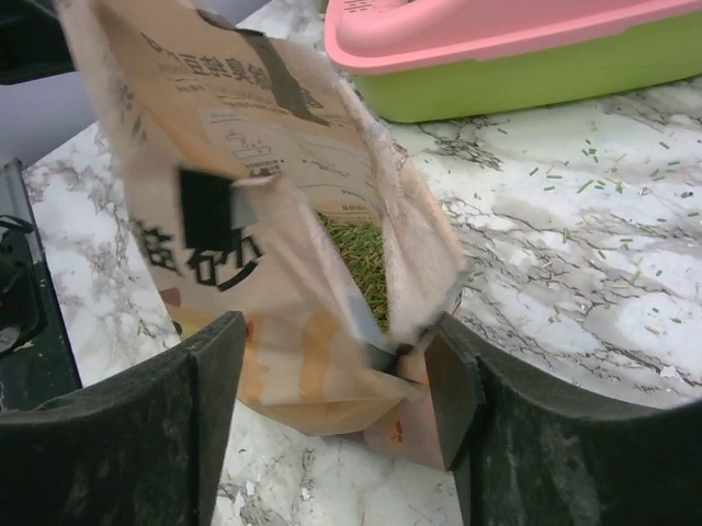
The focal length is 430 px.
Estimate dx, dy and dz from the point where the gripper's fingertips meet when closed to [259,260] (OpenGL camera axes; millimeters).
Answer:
(-28, 20, -12)

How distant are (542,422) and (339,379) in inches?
4.47

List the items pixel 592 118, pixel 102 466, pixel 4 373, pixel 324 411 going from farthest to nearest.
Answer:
pixel 4 373
pixel 592 118
pixel 324 411
pixel 102 466

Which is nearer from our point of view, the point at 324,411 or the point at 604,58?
the point at 324,411

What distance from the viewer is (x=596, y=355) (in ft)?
0.824

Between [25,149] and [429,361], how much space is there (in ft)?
2.507

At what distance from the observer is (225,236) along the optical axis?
0.521 feet

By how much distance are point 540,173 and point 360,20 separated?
192 mm

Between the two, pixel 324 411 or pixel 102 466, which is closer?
pixel 102 466

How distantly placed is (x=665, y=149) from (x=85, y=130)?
72.1cm

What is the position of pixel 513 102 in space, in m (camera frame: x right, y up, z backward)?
(0.137, 0.139, -0.366)

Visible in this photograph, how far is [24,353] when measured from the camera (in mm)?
401

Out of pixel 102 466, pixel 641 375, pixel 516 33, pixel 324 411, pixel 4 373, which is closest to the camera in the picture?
pixel 102 466

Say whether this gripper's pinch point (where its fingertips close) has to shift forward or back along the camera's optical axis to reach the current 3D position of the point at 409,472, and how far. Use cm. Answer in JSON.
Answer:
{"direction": "forward", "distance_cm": 9.7}

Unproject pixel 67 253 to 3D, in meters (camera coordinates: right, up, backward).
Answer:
(-0.316, 0.013, -0.473)

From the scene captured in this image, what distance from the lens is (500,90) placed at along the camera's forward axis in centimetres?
35.4

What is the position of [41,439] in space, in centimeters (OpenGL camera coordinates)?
(-3.5, -2.0, -4.8)

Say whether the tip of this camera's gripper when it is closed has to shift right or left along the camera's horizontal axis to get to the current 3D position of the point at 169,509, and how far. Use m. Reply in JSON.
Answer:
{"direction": "left", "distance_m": 0.029}

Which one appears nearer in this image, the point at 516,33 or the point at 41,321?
the point at 516,33

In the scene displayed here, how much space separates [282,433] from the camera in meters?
0.283

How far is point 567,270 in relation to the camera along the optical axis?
0.938 feet

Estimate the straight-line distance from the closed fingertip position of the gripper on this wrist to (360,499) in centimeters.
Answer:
15.2

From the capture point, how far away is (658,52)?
1.027 feet

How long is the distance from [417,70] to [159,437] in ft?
1.092

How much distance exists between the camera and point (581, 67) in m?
0.327

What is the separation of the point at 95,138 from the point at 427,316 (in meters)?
0.656

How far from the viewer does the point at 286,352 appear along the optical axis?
0.595 ft
